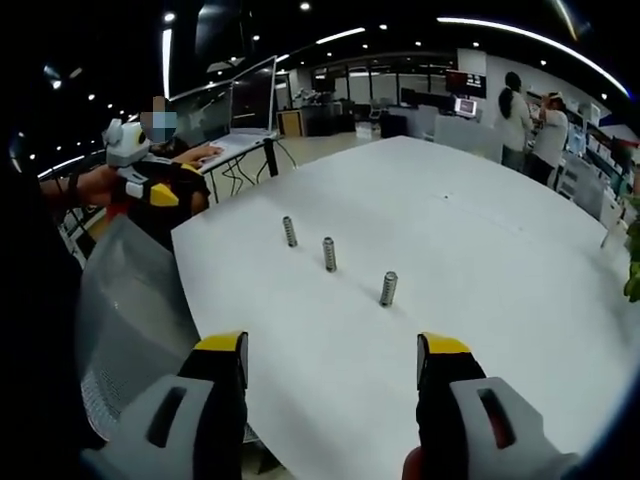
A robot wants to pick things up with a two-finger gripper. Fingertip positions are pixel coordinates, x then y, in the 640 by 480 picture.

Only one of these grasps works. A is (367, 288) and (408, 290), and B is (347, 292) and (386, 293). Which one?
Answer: A

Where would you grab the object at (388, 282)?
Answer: [[377, 277], [399, 306]]

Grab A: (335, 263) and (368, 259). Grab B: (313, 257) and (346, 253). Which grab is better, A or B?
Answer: B

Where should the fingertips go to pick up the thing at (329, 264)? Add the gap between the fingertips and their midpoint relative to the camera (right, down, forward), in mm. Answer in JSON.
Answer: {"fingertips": [[318, 255], [341, 258]], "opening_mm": 35, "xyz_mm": [3, 18, 310]}

